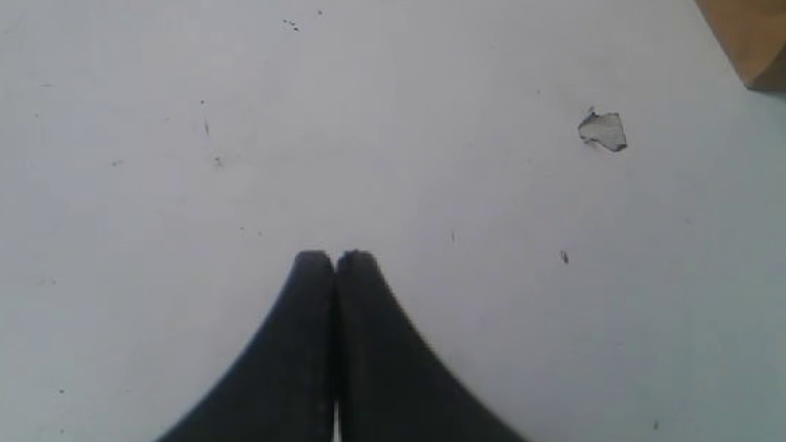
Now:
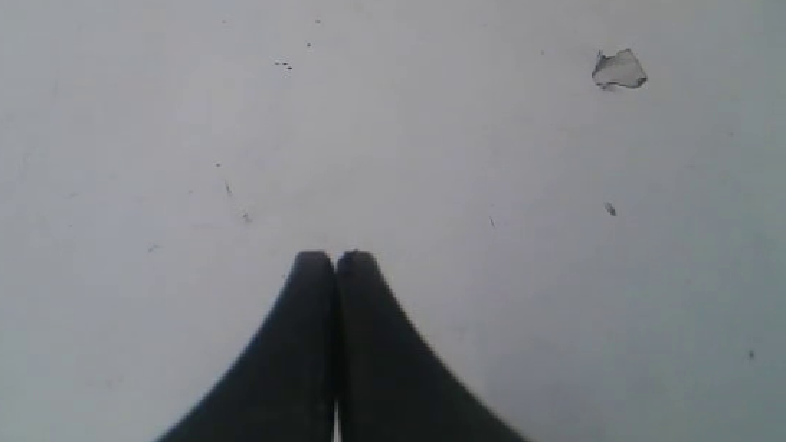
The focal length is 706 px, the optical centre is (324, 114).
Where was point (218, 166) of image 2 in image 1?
[201, 103]
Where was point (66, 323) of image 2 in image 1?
[9, 212]
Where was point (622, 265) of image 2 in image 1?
[562, 312]
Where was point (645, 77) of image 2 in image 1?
[625, 144]
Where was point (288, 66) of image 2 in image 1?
[294, 28]
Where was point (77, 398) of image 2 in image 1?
[2, 290]
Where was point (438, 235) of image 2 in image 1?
[399, 234]
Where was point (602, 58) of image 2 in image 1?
[592, 114]
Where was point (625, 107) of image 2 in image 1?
[600, 167]
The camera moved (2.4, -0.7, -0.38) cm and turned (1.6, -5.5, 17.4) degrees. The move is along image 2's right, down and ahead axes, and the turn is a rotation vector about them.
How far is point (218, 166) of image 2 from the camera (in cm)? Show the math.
Match in image 1: (201, 103)
Lens distortion: small
Without the rotation = (201, 103) rotated by (-1.6, 5.5, -17.4) degrees = (274, 149)
Parallax in x = 274 - 218 = 56 px
Pixels from centre = 274 - 324 = -50 px
Depth = (focal length · move right - pixels from centre · move ahead) / parallax = (706 · 2.4 - (-50) · (-0.38)) / 56 = (1694.4 - 19) / 56 = 1675.4 / 56 = 29.9 cm
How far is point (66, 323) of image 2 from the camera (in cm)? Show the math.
Match in image 1: (9, 212)
Lens distortion: small
Without the rotation = (9, 212) rotated by (-1.6, 5.5, -17.4) degrees = (129, 305)
Parallax in x = 129 - 66 = 63 px
Pixels from centre = 129 - 324 = -195 px
Depth = (focal length · move right - pixels from centre · move ahead) / parallax = (706 · 2.4 - (-195) · (-0.38)) / 63 = (1694.4 - 74.1) / 63 = 1620.3 / 63 = 25.7 cm
